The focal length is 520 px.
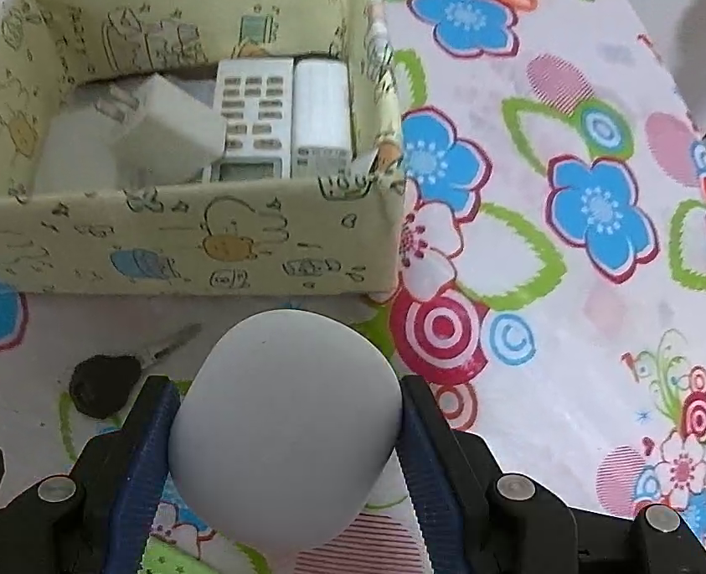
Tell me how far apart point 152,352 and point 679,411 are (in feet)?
0.94

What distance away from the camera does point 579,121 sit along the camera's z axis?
12.19 inches

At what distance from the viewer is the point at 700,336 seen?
0.857ft

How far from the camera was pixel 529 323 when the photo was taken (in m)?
0.26

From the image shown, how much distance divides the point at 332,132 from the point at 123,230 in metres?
0.11

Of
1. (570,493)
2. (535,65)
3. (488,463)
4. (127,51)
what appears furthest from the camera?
(535,65)

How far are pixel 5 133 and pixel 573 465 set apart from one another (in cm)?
32.8

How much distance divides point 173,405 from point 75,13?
0.800 ft

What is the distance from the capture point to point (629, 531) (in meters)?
0.07

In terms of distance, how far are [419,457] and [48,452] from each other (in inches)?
8.13

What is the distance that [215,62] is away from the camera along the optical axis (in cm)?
27.9

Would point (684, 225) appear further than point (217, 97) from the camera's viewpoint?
Yes

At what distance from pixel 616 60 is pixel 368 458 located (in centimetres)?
37.5

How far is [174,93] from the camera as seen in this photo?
8.63 inches

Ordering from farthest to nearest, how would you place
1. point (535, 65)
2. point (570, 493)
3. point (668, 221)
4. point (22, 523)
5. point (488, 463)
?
point (535, 65) > point (668, 221) > point (570, 493) > point (488, 463) > point (22, 523)

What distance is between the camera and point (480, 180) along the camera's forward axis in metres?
0.29

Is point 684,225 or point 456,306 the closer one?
point 456,306

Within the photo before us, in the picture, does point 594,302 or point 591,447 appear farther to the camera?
point 594,302

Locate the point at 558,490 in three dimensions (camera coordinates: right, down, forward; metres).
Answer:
(0.104, 0.101, 0.228)

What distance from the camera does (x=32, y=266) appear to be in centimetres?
20.1

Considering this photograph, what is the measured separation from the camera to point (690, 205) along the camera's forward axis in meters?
0.29

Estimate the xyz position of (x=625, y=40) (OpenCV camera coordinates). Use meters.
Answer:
(0.233, -0.196, 0.350)

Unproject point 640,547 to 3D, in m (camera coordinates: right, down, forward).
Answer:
(0.047, 0.041, 0.065)
